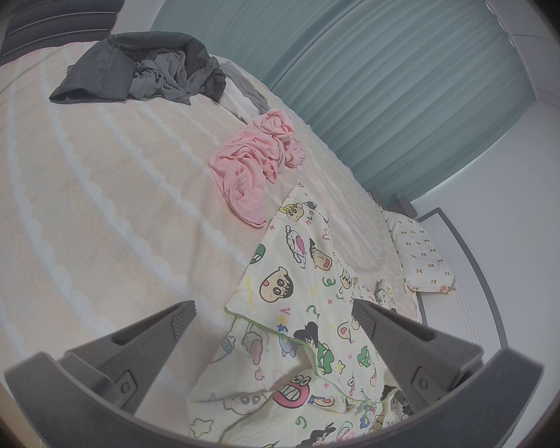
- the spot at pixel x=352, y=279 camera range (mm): 347
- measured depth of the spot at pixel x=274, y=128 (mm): 336
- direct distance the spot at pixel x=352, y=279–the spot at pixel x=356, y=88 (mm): 1392
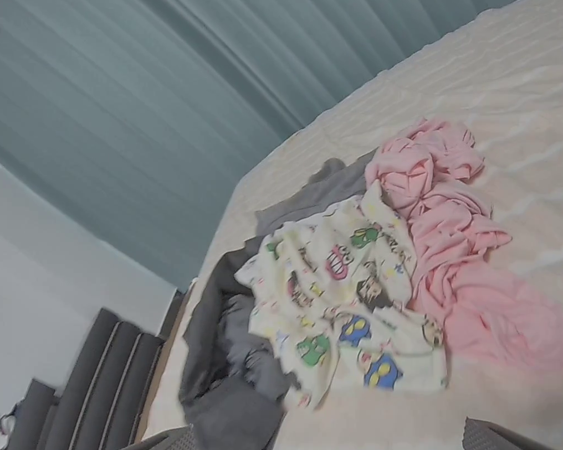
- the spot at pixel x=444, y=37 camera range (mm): 829
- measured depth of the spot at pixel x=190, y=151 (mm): 1591
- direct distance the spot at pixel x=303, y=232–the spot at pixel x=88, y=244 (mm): 2183
